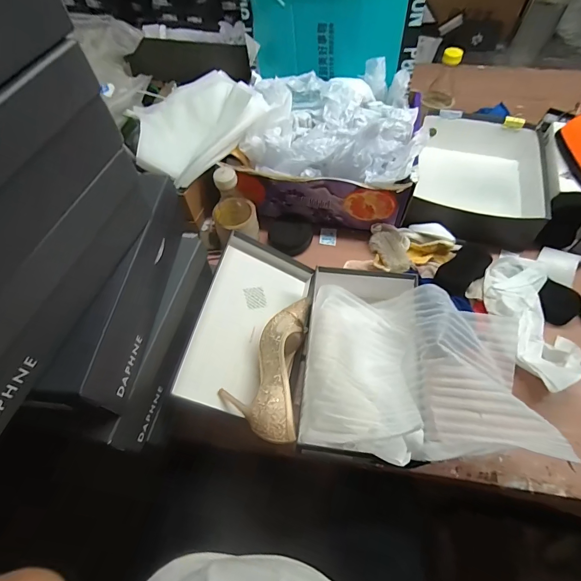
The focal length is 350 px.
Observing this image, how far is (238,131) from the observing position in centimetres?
67.8

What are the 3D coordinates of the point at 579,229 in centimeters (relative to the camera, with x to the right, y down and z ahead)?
(55.6, -11.8, 67.1)

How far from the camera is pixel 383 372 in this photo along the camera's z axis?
575 mm

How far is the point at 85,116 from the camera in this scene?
308 mm

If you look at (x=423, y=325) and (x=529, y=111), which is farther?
(x=529, y=111)

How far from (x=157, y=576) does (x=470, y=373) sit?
0.492 meters

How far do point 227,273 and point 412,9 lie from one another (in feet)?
1.987

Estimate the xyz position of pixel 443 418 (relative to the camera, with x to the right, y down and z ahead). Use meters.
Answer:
(0.202, 0.169, 0.462)

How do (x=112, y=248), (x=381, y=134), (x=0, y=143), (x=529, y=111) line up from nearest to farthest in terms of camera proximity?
(x=0, y=143) < (x=112, y=248) < (x=381, y=134) < (x=529, y=111)

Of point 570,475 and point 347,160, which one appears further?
point 347,160

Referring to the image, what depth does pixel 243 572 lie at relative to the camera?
0.403 m

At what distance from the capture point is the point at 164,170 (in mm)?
719

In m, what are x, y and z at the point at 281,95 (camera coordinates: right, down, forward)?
(-0.018, -0.387, 0.694)

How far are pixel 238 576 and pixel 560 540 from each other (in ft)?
3.485

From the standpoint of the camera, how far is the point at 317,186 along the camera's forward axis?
26.99 inches

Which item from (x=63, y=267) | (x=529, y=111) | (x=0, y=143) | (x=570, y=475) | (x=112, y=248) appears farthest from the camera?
(x=529, y=111)

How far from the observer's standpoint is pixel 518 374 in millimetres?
602

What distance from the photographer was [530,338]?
0.600 meters

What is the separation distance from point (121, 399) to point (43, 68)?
0.323m

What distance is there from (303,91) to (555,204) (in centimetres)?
54.9

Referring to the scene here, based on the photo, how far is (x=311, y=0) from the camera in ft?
2.240

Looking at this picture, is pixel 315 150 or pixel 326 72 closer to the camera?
pixel 315 150

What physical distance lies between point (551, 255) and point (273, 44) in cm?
72.5
